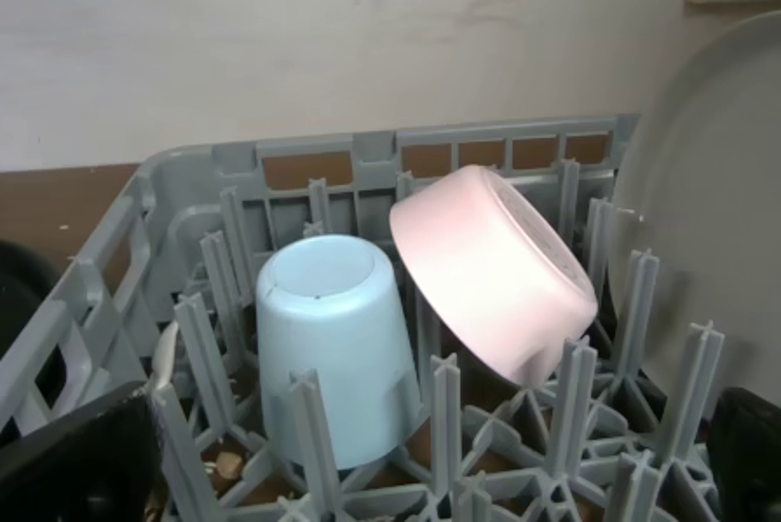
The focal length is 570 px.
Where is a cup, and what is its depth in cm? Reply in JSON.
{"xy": [339, 350], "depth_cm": 23.2}
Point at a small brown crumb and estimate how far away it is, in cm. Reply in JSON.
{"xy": [229, 465], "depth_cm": 27.7}
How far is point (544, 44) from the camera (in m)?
0.603
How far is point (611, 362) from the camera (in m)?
0.315
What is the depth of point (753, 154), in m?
0.283
